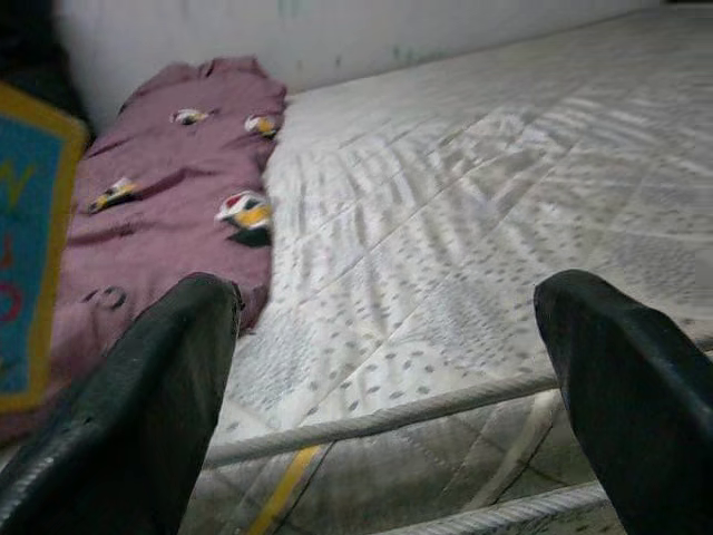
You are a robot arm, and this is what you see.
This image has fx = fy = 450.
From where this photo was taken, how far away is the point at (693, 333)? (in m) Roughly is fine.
0.28

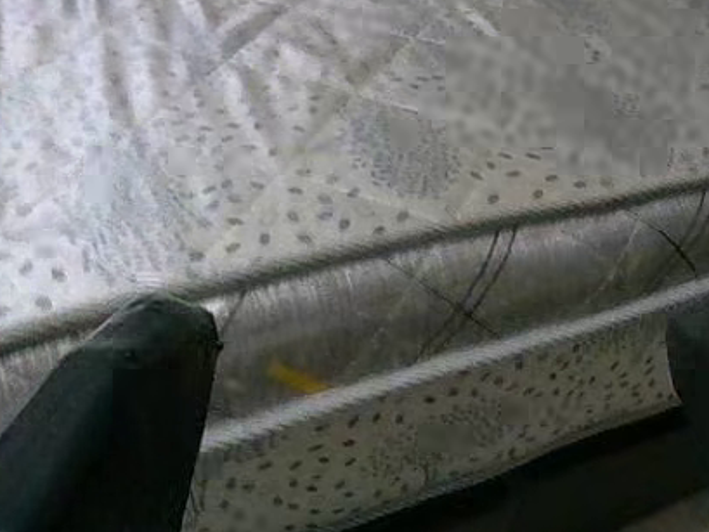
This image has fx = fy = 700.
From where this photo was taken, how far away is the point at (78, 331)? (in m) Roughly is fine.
0.30

